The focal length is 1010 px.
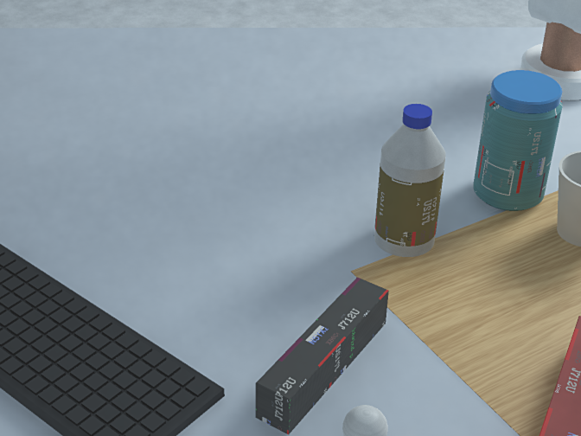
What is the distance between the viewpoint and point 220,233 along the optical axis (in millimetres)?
1145

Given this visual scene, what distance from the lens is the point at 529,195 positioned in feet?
3.840

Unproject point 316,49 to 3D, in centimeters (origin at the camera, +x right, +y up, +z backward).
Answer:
(3.8, 25.3, -151.5)

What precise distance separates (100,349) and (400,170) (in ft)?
1.167

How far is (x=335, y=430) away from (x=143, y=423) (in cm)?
17.2

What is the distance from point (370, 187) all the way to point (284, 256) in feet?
0.563

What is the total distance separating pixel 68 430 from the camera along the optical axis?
887mm

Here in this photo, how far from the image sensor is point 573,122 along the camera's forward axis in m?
1.356

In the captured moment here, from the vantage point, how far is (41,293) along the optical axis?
103.4cm

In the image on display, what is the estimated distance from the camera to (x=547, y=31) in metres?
1.392

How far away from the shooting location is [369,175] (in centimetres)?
124.5

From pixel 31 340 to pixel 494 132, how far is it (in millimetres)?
552

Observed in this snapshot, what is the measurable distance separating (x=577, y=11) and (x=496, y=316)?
0.498 meters

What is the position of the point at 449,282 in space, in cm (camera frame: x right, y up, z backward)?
(17.0, -6.9, -108.1)

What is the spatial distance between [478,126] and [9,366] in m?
0.701

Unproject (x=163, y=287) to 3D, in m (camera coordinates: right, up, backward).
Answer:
(-0.134, -0.074, -1.067)

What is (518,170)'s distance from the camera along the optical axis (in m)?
1.148

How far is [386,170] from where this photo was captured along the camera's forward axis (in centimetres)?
106.7
